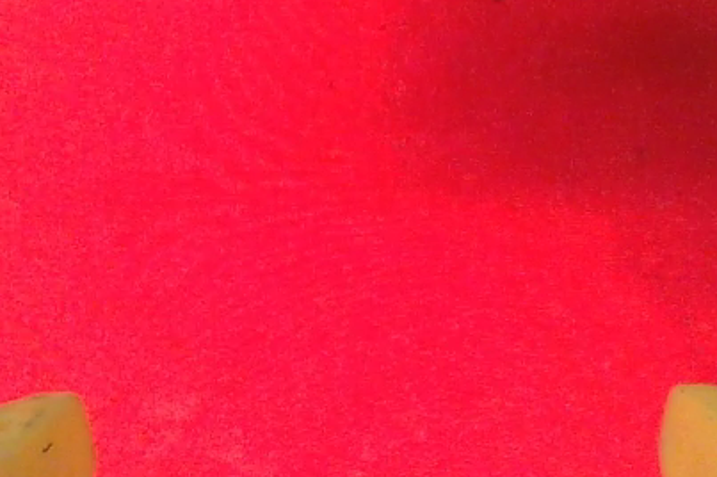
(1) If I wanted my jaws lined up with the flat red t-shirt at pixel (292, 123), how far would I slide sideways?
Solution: left by 2.3 centimeters
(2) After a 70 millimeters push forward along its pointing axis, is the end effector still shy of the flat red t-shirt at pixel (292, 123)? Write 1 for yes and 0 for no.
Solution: 1
